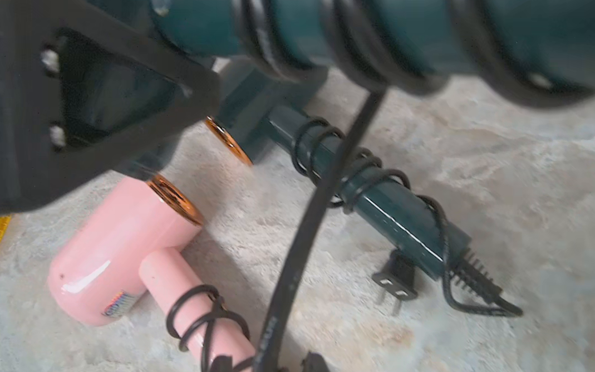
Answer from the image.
checking depth order, point (532, 281) or point (116, 30) nearer the camera?
Answer: Point (116, 30)
If I'm looking through this camera, how far away is point (121, 306)? Round it.
Answer: Approx. 12 in
For this image, determine the depth of point (228, 347). Round it.
Answer: Approx. 10 in
does point (140, 291) sit further than 30 in away from the lens
Answer: Nope
Tell me the distance from the camera to point (128, 190). Round it.
Answer: Approx. 11 in
camera to point (522, 210) distance pls
Round it.
Answer: Approx. 11 in
